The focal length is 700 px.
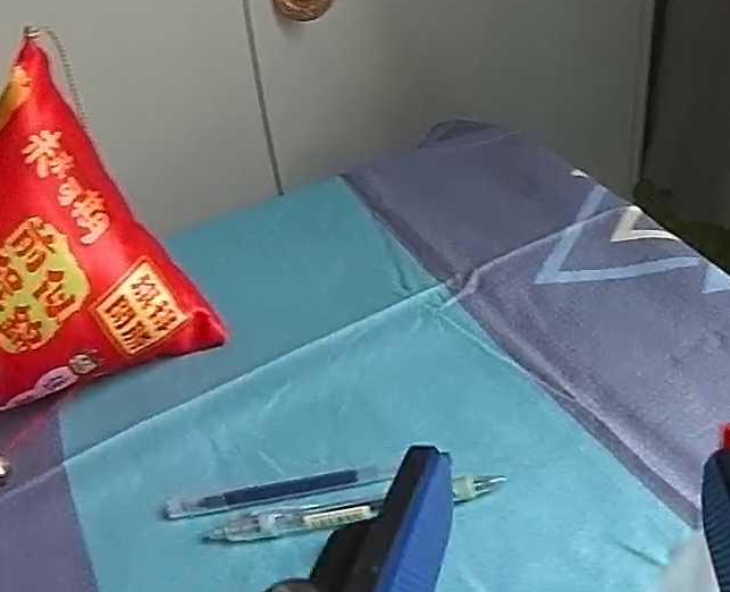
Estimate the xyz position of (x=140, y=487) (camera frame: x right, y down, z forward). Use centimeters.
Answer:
(-12.3, 9.6, 34.5)

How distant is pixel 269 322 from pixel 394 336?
8.1 cm

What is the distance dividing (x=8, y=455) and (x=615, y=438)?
0.347 meters

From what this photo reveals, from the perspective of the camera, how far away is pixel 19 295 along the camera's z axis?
1.103 feet

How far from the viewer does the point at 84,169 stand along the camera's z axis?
1.192 ft

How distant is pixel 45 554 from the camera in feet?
1.049

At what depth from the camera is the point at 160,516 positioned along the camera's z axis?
0.329m

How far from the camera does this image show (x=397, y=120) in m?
0.787

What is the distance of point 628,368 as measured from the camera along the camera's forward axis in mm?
353

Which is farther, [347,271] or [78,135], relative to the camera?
[347,271]

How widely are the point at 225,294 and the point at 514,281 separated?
0.620 ft

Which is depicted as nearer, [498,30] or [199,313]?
[199,313]

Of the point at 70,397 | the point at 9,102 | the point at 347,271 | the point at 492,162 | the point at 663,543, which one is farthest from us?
the point at 492,162

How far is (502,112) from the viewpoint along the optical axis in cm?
84.1

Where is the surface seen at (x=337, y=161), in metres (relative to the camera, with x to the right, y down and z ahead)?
(-0.034, -0.150, 0.783)

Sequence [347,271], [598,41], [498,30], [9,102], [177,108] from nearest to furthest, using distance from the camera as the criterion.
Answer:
[9,102] → [347,271] → [177,108] → [498,30] → [598,41]

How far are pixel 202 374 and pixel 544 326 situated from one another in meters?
0.202

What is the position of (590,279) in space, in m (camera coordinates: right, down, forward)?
(0.138, -0.010, 0.412)

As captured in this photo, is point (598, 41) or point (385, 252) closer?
point (385, 252)

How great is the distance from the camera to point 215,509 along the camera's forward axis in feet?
1.071

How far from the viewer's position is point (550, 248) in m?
0.439

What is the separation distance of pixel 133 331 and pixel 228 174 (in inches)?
15.06

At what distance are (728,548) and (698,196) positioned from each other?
3.286 feet
